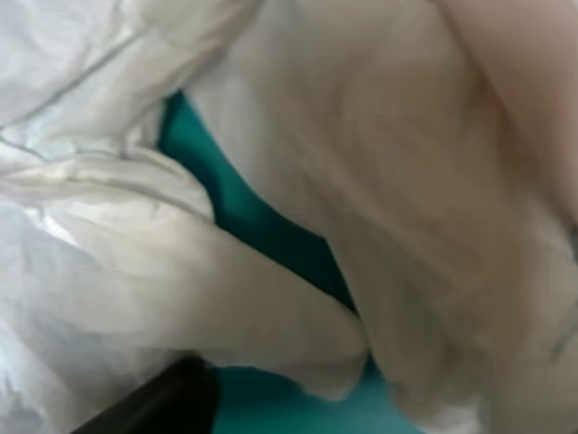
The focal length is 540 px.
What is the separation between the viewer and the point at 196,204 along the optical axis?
85mm

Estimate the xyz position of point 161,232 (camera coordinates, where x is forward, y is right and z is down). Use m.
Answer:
(0.085, -0.018, 0.002)

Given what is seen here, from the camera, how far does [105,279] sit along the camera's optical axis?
8.9cm

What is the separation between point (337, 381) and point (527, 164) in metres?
0.05

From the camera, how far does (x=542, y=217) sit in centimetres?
7.1

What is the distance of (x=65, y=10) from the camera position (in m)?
0.07

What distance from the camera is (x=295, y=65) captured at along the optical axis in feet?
0.25

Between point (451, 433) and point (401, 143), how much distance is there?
0.157 ft

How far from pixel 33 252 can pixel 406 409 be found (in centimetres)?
6.3

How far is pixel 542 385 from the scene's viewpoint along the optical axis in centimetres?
7.2

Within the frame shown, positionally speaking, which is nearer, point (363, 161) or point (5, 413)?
point (363, 161)

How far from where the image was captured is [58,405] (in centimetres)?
9.7

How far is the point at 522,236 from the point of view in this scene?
0.07 meters

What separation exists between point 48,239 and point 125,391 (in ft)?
0.09

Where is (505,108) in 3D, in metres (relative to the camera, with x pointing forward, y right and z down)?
(0.069, 0.029, -0.015)

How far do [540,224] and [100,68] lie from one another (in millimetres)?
63

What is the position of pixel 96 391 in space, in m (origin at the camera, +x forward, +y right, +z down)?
(0.096, -0.031, 0.028)

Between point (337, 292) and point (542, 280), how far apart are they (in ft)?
0.11

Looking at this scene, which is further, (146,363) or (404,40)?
(146,363)

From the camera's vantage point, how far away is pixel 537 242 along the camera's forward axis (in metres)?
0.07
